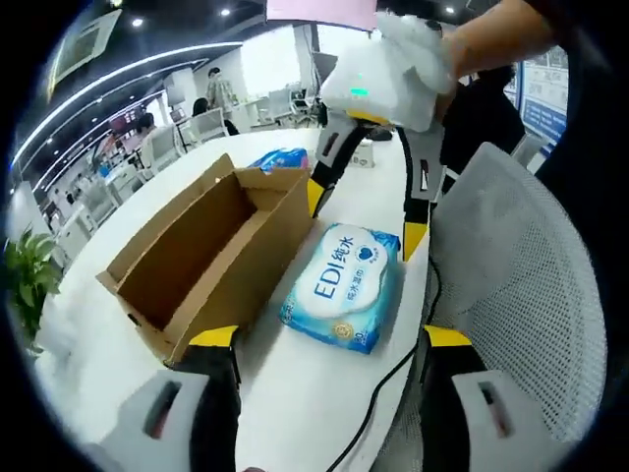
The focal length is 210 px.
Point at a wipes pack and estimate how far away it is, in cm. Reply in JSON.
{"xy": [337, 302], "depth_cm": 17.6}
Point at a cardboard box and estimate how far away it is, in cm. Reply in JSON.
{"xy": [201, 267], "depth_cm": 28.4}
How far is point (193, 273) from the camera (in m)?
0.270
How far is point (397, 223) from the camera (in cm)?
32.8
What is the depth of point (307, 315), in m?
0.178
